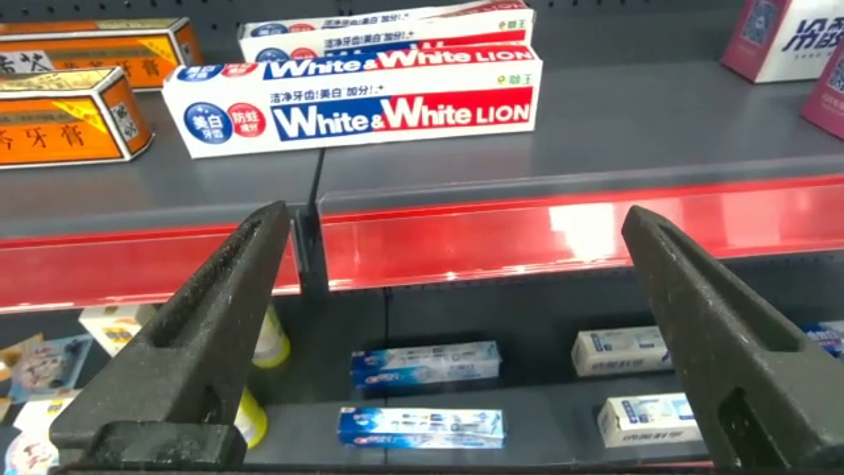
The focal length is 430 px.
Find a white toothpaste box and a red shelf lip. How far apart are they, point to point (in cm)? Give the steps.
White toothpaste box: at (402, 94), depth ≈ 24.6 cm
Red shelf lip: at (455, 242), depth ≈ 22.6 cm
Difference in the image plane ≈ 8.9 cm
Depth difference = 24.6 − 22.6 = 2.0 cm
Straight-line distance = √(difference in the image plane² + depth difference²) = √(8.9² + 2.0²) = 9.1 cm
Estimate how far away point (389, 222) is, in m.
0.222
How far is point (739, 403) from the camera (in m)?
0.080
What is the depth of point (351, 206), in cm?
22.2
